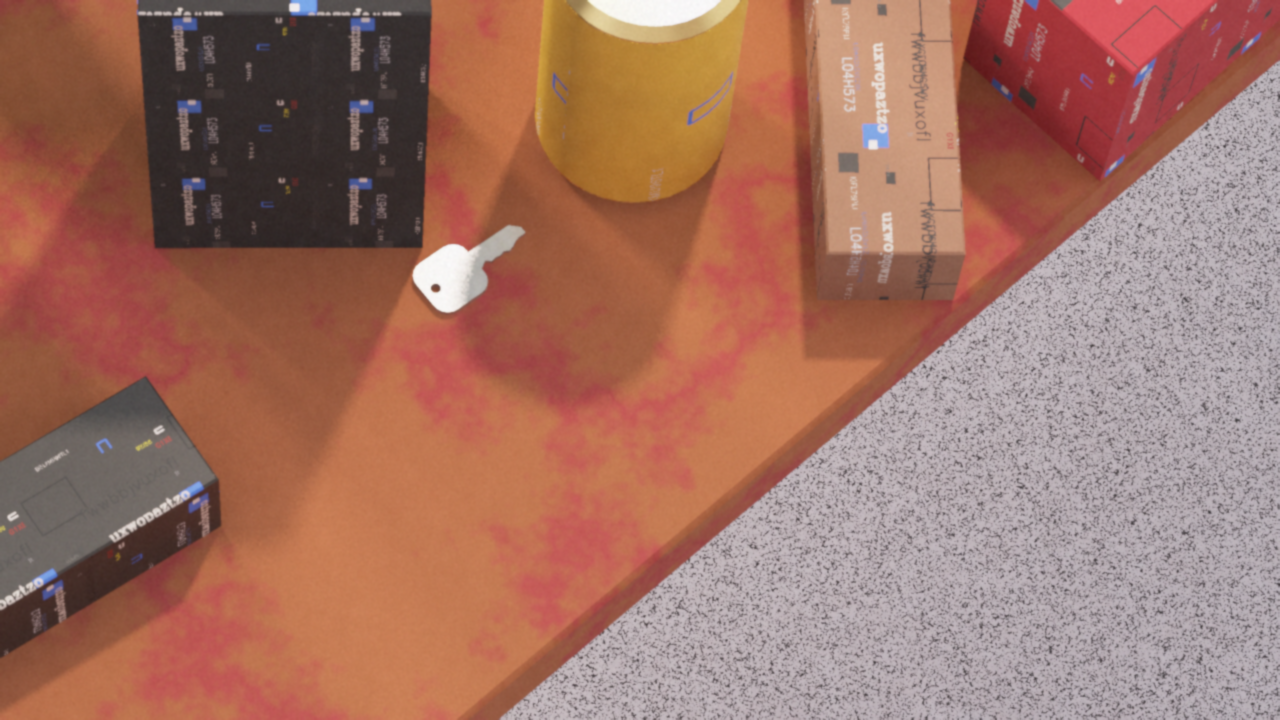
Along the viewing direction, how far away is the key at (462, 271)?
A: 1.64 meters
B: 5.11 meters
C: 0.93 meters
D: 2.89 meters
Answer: A
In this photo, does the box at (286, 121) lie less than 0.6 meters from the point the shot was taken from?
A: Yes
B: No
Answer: B
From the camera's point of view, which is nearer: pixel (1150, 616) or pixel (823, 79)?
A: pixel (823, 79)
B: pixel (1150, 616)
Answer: A
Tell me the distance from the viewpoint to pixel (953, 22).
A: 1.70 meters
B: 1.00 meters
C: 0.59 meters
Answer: A
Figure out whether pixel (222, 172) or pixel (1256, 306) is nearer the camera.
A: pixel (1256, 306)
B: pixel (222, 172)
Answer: B
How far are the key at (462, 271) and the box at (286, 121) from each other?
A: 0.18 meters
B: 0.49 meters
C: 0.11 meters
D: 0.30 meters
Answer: C
